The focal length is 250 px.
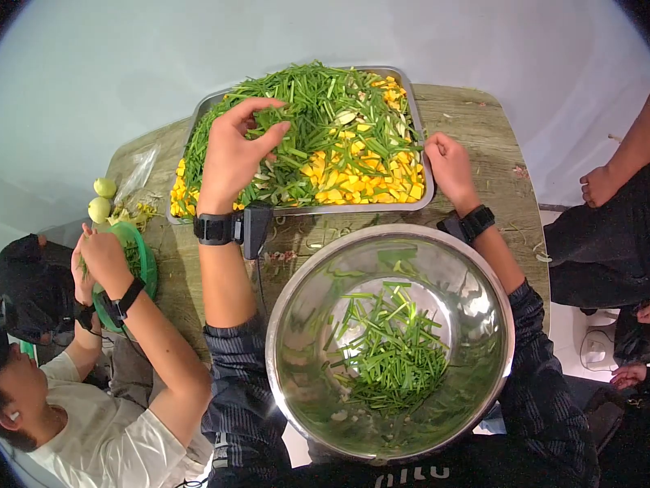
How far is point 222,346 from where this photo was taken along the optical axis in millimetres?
287

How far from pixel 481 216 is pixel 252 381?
39.0 centimetres

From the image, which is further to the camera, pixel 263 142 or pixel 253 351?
pixel 253 351

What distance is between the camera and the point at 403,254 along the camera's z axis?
0.44 meters

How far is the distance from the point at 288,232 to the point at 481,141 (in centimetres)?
42.0

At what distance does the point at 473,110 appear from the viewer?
16.27 inches

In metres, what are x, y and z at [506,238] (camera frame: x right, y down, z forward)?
(0.321, -0.011, 0.356)

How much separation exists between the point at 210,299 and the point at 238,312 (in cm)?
4.1

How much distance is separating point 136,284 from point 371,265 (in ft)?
1.40

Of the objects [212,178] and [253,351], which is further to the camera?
[253,351]

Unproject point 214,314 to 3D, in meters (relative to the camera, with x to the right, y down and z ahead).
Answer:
(-0.142, 0.091, 0.290)

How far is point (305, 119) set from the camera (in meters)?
0.36

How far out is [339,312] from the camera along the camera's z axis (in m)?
0.38

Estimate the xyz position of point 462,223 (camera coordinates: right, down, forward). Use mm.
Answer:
(201, -30, 325)

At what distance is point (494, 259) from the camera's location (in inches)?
11.40

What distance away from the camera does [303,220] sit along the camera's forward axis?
42.1cm

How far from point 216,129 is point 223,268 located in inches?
6.43

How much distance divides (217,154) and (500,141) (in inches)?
20.27

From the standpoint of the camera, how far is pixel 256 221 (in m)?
0.28

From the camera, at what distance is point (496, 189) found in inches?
14.68
